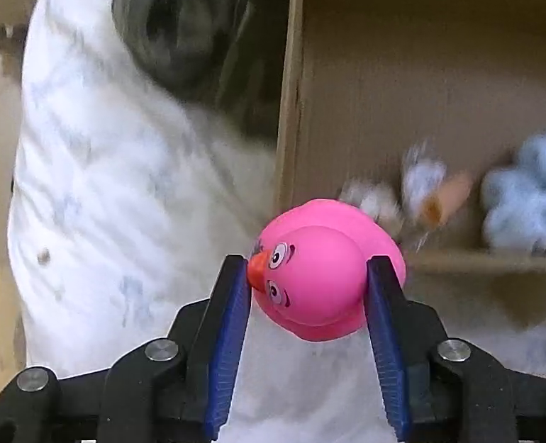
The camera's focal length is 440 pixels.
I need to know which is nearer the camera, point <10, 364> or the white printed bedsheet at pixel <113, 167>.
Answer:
The closer one is the white printed bedsheet at pixel <113, 167>.
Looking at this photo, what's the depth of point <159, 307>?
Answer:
I'd say 266 millimetres.
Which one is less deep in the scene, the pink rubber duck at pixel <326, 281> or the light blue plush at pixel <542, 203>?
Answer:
The pink rubber duck is the nearer one.
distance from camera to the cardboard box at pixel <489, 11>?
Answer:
Roughly 263 millimetres.
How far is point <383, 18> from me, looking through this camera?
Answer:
Maybe 289 millimetres.
